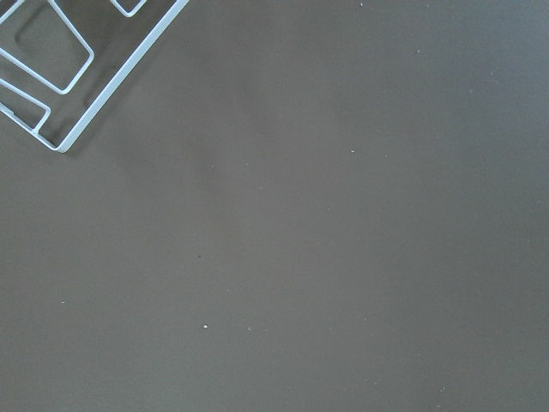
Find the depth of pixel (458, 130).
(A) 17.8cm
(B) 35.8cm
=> (B)
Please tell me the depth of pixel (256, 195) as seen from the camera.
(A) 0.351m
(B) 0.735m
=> (A)
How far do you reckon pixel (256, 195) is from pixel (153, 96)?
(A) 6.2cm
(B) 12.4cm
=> (B)
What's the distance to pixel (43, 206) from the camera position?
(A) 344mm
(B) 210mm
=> (A)
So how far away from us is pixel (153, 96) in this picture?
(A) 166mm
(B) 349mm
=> (B)
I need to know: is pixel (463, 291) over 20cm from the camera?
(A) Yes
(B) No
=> (A)
